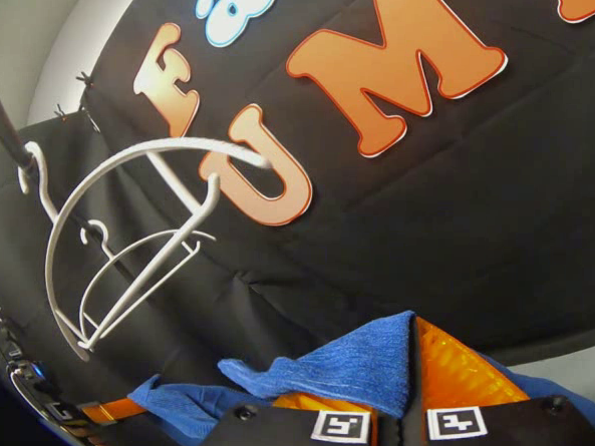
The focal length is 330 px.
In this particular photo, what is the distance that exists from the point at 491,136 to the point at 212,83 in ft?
2.22

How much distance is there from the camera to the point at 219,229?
0.99 m

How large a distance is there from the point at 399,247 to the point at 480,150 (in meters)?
0.34

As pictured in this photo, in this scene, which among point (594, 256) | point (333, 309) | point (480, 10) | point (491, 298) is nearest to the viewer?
point (480, 10)

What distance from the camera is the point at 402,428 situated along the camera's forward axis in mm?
73

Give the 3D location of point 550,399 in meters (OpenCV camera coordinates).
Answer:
(0.061, 0.059, 0.055)

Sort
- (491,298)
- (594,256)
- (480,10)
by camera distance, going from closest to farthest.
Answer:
(480,10) < (594,256) < (491,298)

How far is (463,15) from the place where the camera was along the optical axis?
44.1 cm

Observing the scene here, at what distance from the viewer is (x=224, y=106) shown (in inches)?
29.18

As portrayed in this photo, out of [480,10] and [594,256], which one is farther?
[594,256]

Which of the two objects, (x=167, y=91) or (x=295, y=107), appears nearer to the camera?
(x=295, y=107)

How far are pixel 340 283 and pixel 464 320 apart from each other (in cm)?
41.3

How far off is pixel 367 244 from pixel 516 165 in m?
0.43

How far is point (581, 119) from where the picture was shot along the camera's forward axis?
1.454ft

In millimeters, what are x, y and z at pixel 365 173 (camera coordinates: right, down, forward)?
(152, -125, 705)

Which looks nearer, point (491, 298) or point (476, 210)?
point (476, 210)

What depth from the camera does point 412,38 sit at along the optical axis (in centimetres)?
50.7

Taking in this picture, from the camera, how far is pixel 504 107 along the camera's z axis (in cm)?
50.9

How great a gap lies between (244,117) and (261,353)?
908 mm

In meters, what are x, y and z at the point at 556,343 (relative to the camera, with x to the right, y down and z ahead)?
(0.906, 0.571, 0.848)

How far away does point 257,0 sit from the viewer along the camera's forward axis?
0.59 m

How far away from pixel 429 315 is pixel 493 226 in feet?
1.34

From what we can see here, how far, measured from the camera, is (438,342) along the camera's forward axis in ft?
0.36
